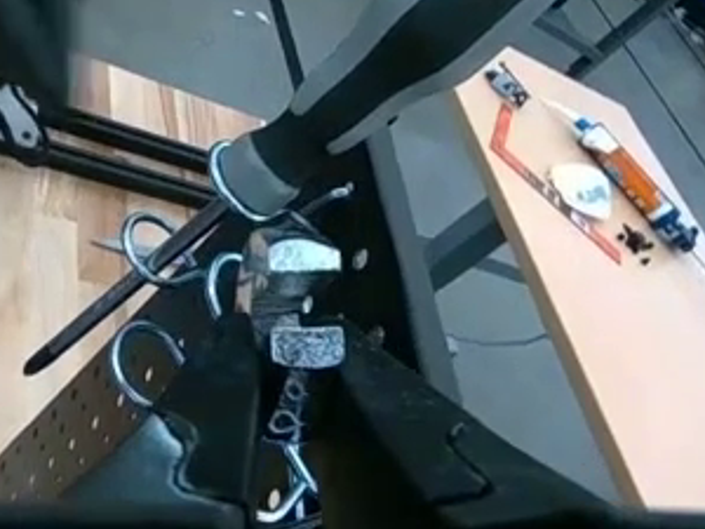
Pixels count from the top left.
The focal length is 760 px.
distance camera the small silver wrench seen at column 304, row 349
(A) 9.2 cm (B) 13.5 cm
(A) 9.2 cm
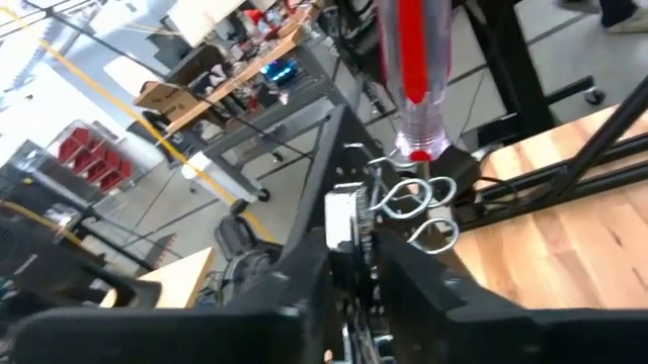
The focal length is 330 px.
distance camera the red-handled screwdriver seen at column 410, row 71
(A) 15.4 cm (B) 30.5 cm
(A) 15.4 cm
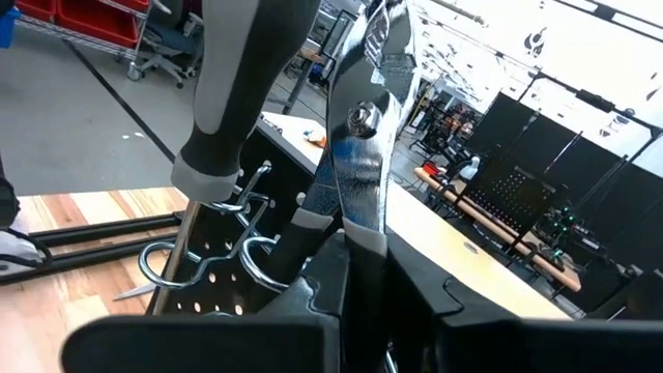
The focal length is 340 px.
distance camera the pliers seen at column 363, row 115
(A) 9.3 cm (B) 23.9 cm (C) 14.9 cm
(A) 9.3 cm
